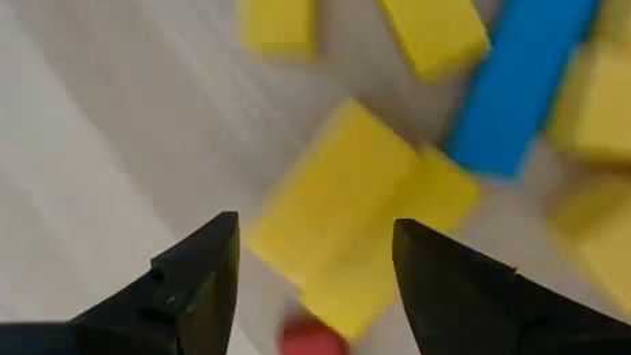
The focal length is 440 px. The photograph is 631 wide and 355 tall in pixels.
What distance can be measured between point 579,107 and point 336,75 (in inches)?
3.10

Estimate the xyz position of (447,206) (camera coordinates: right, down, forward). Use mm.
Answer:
(44, 10, 151)

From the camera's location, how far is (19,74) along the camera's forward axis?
6.95 inches

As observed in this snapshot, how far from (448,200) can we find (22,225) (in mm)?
180

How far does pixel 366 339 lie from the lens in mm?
183

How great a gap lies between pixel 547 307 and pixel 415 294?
32mm

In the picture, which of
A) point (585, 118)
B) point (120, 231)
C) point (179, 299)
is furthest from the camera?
point (120, 231)

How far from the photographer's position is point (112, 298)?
0.064 metres

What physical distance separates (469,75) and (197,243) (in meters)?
0.120

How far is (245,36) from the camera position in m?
0.153

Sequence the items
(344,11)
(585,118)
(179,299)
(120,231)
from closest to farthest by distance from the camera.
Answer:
(179,299), (585,118), (344,11), (120,231)

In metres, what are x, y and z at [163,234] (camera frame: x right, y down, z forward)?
(-0.064, 0.024, 0.183)

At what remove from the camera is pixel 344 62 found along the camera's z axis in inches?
6.46

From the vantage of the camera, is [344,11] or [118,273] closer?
[344,11]

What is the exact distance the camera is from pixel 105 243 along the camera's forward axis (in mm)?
186

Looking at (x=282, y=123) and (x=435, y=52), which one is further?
(x=282, y=123)

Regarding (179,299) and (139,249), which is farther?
(139,249)

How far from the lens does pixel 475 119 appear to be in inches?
5.94

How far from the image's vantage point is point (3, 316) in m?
0.198

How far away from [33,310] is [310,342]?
0.427ft

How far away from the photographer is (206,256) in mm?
79

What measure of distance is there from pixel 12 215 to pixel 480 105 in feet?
0.649

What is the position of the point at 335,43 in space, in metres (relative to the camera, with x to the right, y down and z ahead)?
(0.007, -0.050, 0.163)
